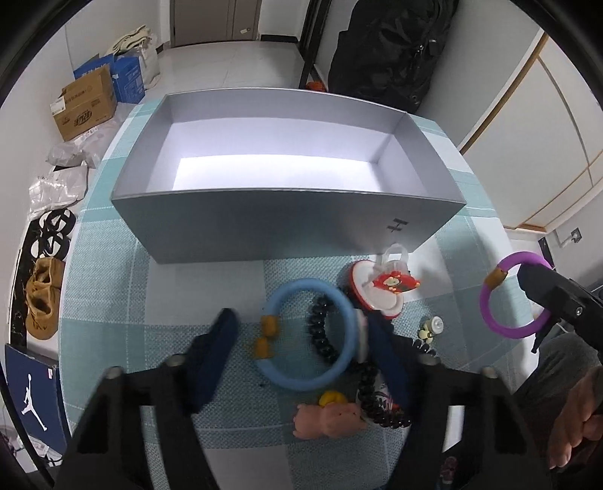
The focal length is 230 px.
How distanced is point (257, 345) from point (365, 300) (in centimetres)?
6.2

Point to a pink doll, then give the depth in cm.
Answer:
(328, 418), 9.1 cm

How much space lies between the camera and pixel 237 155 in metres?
0.17

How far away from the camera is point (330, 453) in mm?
95

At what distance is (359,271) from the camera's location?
134mm

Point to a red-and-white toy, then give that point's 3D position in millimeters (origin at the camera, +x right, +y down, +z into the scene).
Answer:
(380, 286), at (48, 18, 133)

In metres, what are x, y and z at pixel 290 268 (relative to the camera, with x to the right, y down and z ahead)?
(-0.006, 0.007, 0.141)

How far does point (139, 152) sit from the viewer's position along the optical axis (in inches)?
3.54

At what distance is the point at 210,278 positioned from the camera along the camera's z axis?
12.8 centimetres

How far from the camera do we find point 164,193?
7.5cm

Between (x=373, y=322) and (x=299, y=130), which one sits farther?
(x=299, y=130)

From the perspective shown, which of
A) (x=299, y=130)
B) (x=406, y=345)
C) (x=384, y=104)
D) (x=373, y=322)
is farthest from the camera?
(x=384, y=104)

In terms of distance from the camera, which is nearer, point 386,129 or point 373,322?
point 373,322

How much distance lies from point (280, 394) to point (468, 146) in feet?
1.67

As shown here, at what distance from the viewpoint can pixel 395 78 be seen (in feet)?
1.07

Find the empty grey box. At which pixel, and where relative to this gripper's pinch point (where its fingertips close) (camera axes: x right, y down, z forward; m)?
[286,222], offset (-0.006, -0.051, -0.025)

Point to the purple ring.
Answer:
(485, 310)

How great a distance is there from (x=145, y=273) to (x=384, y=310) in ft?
0.47

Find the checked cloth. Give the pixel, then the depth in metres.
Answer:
[113, 286], 0.111 metres

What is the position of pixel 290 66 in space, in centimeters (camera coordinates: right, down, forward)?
(-7.0, -131.5, 120.4)

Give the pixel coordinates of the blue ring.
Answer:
[348,320]

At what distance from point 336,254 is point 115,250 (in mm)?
151

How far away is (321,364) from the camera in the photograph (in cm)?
11.9
